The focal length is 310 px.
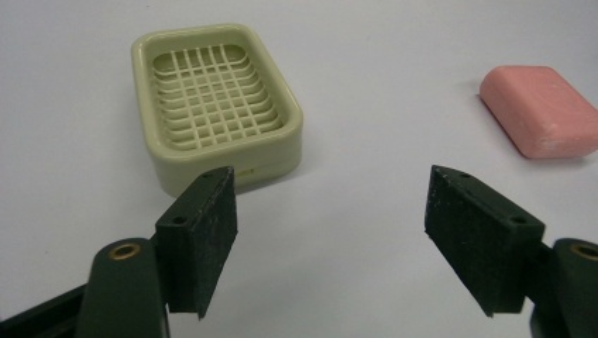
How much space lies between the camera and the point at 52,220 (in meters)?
0.153

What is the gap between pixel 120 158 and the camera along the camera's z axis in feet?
0.591

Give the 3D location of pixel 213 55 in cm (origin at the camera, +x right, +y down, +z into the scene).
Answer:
(-6.2, -8.3, 22.4)

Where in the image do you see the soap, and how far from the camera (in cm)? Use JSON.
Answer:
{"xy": [543, 107], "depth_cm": 20.2}

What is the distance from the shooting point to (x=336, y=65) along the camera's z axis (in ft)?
0.841

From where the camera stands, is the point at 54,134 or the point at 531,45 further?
the point at 531,45

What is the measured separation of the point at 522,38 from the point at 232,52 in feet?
0.989

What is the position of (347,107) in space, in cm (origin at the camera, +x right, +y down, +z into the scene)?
(3.7, -4.5, 22.5)

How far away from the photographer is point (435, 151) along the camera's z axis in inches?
8.10

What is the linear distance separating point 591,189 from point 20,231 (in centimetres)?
33.1

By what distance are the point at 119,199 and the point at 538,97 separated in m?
0.273

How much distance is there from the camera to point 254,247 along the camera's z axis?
15.4 cm

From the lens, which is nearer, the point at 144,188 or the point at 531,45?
the point at 144,188

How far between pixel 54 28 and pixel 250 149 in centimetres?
23.1

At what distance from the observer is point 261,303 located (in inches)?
5.44

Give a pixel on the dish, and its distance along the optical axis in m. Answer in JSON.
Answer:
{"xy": [215, 103], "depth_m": 0.193}

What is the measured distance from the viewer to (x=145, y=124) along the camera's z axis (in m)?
0.158

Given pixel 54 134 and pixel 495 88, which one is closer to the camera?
pixel 54 134

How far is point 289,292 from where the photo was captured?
0.467ft
